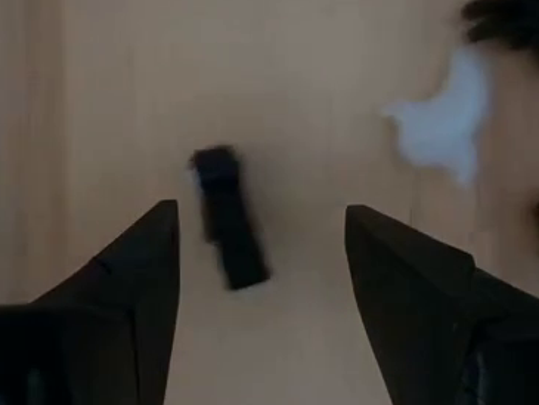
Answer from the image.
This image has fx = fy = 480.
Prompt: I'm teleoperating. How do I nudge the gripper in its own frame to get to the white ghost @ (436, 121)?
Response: Right by 3.8 cm; up by 2.0 cm; forward by 1.9 cm.

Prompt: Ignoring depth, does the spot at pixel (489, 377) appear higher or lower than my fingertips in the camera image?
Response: Lower.

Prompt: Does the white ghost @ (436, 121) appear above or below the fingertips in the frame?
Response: Above.

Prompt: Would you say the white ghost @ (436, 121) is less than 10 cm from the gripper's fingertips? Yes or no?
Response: Yes.

